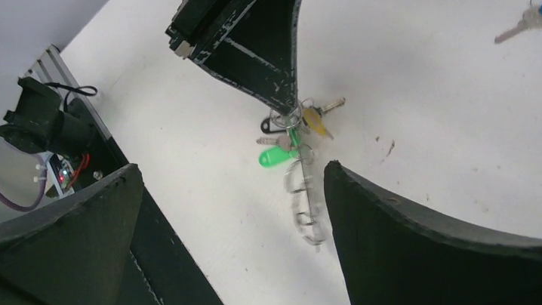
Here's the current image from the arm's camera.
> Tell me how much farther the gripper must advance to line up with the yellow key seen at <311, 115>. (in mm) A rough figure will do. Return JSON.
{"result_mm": 169}
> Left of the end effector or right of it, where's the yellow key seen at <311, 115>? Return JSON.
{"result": "right"}
